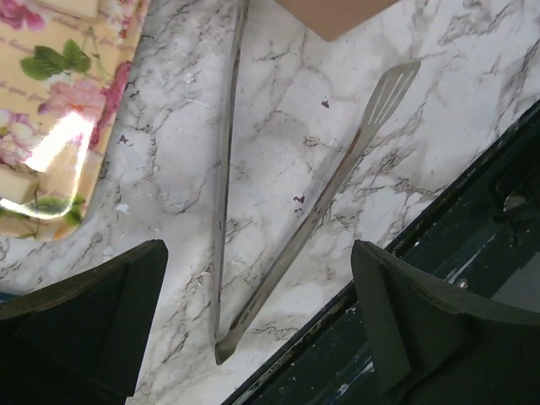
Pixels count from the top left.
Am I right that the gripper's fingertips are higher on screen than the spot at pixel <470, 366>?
yes

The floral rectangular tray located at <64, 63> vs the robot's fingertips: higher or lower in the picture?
higher

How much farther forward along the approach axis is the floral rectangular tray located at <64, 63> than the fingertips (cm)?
11.5 cm

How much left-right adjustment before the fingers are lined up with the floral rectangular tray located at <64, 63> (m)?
0.121 m to the left

